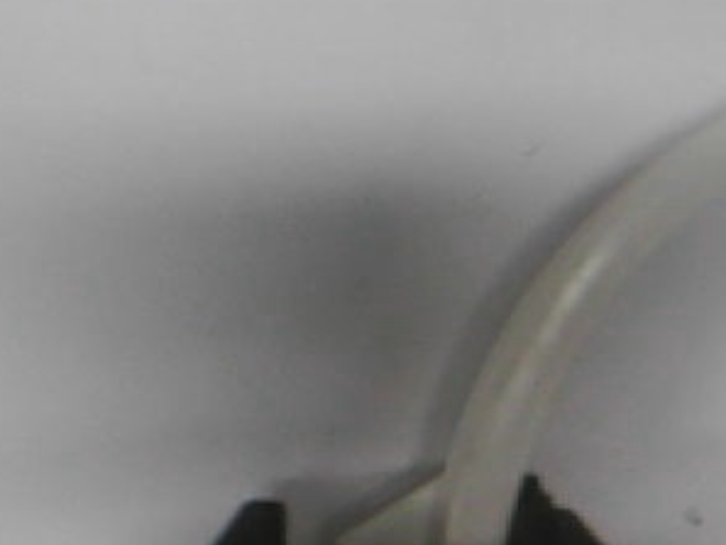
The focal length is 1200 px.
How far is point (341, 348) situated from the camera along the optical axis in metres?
0.133

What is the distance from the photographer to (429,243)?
0.134 metres

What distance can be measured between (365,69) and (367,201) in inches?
0.58

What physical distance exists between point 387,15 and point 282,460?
0.051 metres

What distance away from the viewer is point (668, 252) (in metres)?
0.136

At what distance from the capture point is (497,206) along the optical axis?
5.31 inches

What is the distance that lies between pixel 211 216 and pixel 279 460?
28 millimetres

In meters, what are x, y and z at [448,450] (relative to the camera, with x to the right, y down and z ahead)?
(0.010, 0.020, 0.133)

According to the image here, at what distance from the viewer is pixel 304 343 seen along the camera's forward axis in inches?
5.22

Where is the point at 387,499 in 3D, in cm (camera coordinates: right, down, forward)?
(0.3, 2.5, 13.0)

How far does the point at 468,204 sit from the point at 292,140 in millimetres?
21

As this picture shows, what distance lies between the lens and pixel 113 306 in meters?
0.132

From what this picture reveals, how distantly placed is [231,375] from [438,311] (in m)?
0.024

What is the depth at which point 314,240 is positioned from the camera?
0.438 feet

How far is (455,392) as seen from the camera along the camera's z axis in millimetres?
133

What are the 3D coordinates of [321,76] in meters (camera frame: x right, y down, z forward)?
(-0.005, -0.022, 0.135)

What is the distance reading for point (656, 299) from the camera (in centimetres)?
13.6
